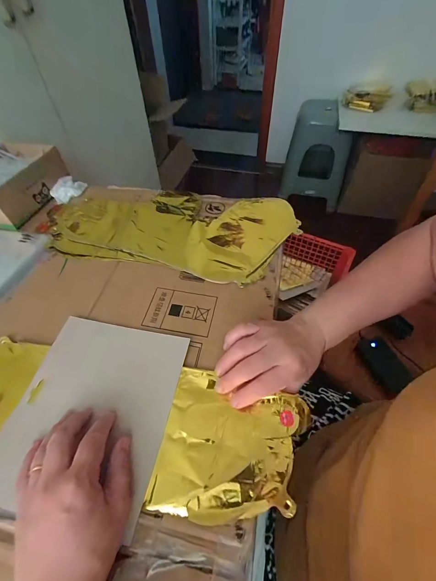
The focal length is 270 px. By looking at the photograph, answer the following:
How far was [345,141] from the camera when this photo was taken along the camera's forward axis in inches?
52.56

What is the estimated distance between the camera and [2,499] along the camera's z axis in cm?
24.5

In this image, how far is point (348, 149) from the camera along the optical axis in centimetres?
134.7

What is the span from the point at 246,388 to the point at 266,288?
160 mm

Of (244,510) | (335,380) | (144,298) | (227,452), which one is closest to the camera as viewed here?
(244,510)

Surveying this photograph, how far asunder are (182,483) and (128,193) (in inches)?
20.10

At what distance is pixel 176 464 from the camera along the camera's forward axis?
25.9cm

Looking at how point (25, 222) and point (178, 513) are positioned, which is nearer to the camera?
point (178, 513)

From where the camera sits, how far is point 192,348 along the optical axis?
1.100 ft

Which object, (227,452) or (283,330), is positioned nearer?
(227,452)

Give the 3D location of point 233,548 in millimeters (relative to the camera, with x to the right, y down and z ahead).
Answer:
(13, 219, 228)

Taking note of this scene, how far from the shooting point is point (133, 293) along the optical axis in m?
0.39

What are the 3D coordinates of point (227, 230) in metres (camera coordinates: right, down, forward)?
(0.017, -0.102, 0.461)

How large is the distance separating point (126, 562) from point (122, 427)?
4.01 inches

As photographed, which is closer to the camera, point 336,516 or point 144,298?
point 336,516

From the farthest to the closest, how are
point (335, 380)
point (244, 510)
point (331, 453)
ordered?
point (335, 380) > point (331, 453) > point (244, 510)

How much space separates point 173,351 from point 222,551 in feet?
0.61

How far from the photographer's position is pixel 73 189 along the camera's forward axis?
54.0 cm

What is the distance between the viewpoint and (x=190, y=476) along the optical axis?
0.25 metres

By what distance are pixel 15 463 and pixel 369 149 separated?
1.66 metres

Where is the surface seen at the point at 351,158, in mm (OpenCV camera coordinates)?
(669, -663, 1352)

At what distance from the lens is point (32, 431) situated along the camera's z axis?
0.27 meters

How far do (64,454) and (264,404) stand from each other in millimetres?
189
